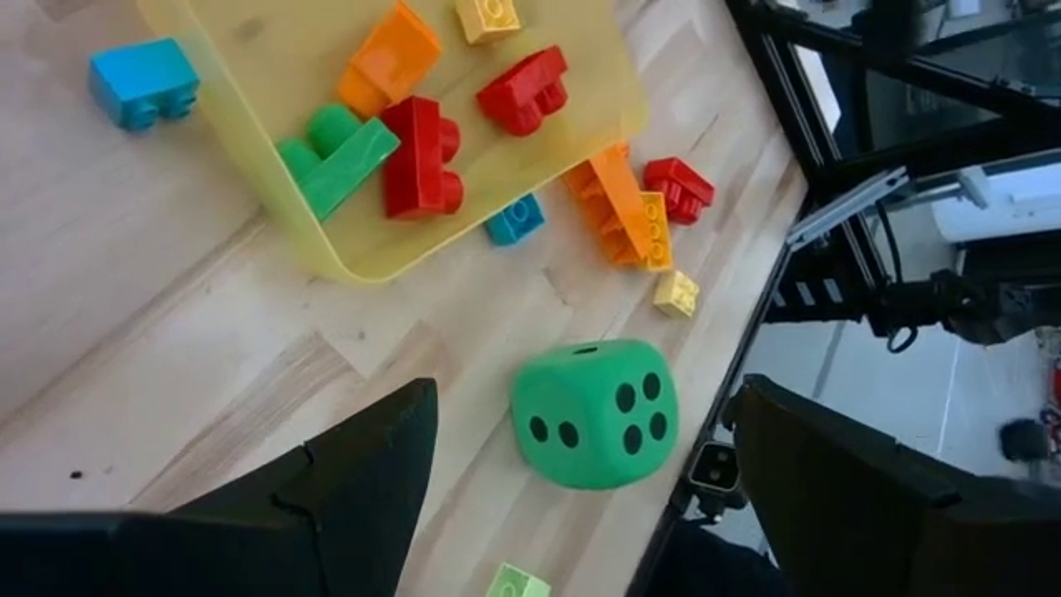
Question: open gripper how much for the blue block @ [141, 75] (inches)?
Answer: 1.7 in.

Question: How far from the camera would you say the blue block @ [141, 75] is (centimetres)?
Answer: 21.4 cm.

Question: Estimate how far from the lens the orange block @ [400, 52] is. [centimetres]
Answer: 27.2 cm.

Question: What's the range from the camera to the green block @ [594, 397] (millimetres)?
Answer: 306 mm.

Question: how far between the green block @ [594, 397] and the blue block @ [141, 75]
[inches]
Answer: 10.1 in.

